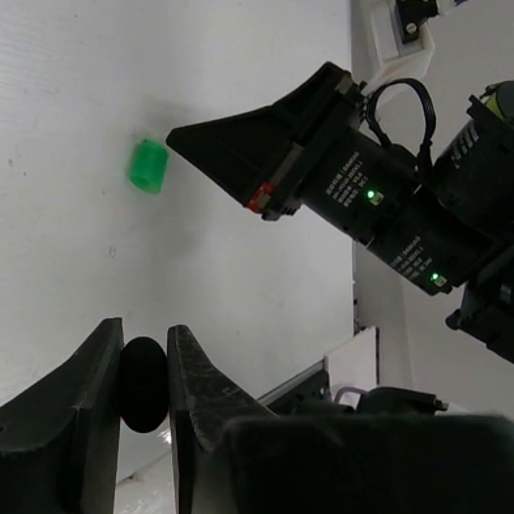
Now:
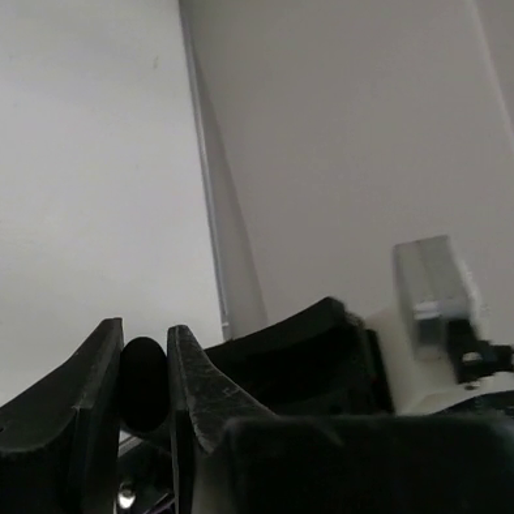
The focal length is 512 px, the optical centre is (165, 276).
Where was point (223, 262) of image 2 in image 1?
hidden
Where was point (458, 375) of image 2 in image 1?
moved
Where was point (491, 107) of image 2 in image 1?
out of view
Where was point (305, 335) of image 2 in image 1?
moved
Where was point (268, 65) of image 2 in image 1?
out of view
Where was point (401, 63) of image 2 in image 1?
out of view
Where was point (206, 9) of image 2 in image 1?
out of view
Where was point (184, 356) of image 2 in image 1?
on the gripper
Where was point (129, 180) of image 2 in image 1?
hidden
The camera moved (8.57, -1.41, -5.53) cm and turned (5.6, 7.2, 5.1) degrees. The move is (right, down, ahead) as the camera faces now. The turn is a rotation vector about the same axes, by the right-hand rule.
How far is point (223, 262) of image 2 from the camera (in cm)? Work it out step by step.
In image 1: hidden, so can't triangulate
Depth: about 83.2 cm
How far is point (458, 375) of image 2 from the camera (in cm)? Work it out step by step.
In image 1: it moved, so can't triangulate
Depth: about 20.7 cm
